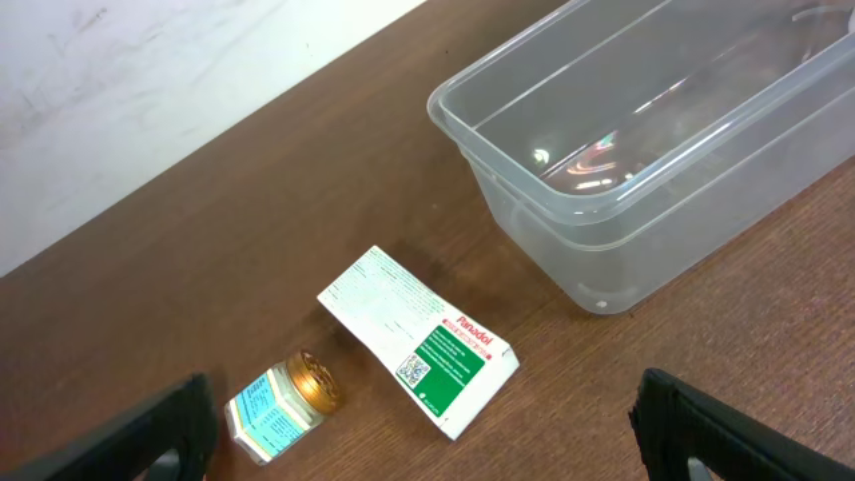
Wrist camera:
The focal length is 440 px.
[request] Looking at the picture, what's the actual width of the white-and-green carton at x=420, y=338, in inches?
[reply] Around 1.8 inches, I'd say.
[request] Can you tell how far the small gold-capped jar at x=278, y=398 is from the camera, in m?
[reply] The camera is 0.222 metres from the small gold-capped jar at x=278, y=398.
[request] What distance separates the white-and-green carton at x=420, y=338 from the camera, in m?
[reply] Roughly 0.226 metres from the viewpoint.
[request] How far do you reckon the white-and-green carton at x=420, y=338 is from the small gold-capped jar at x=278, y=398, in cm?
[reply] approx 7.9 centimetres
